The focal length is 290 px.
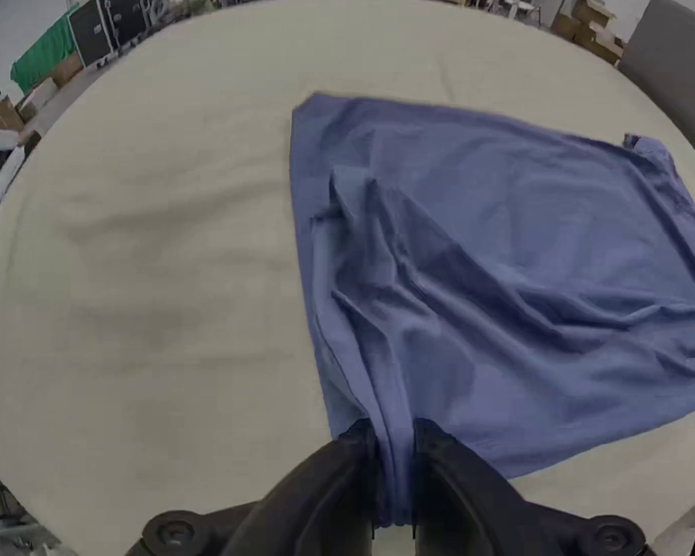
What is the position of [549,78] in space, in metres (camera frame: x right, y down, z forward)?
(0.370, -0.409, 0.379)

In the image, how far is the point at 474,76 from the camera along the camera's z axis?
1.104 ft

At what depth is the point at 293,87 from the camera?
12.27 inches

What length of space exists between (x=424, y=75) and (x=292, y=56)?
0.212 meters

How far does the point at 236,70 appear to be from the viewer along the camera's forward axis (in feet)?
1.186

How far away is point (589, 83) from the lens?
415 mm

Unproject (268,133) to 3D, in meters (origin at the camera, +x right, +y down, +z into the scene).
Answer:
(-0.084, -0.146, 0.266)

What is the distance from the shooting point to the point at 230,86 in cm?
33.2

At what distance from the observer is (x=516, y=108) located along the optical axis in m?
0.295

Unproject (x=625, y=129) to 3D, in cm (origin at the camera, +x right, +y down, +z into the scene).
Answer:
(50.2, -30.3, 31.9)

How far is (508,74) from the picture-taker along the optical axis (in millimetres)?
357

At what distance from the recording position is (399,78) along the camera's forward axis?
32.0 centimetres

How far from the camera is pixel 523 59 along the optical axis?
415 millimetres

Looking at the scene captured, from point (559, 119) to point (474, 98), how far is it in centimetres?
13.8
